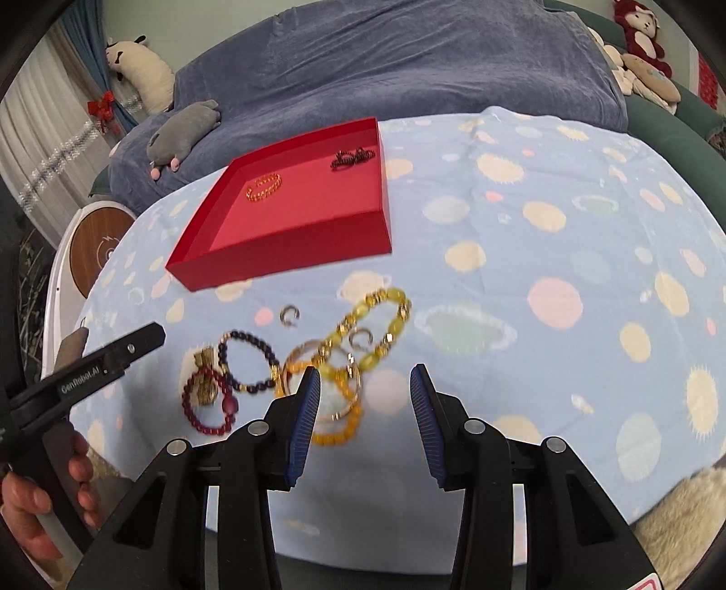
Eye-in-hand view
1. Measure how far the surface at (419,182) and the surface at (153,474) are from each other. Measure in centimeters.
33.1 centimetres
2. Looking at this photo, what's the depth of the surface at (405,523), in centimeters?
12.7 centimetres
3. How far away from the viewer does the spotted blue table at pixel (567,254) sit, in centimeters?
19.6 centimetres
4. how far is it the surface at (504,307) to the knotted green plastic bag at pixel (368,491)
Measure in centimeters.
no knotted green plastic bag in this image
